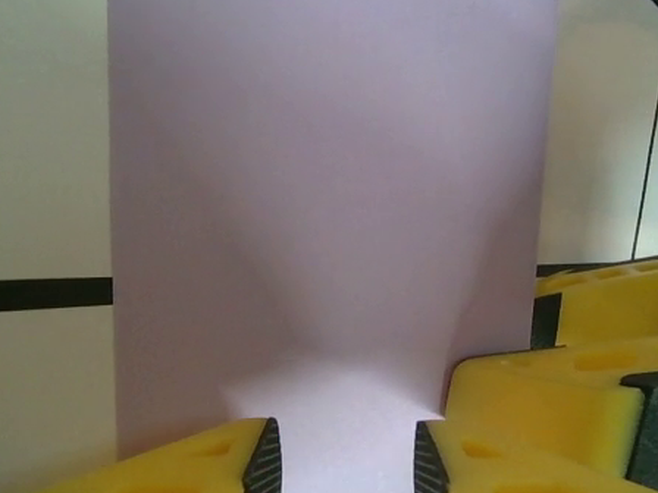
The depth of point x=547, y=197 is 171 millimetres.
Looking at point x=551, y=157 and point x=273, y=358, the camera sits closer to point x=273, y=358.
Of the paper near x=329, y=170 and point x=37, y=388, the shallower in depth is point x=37, y=388.
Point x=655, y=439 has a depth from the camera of 87 millimetres.
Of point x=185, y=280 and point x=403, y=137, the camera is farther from point x=403, y=137.
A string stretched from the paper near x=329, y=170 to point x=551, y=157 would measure 91 millimetres.
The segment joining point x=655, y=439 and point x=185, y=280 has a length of 75 millimetres.
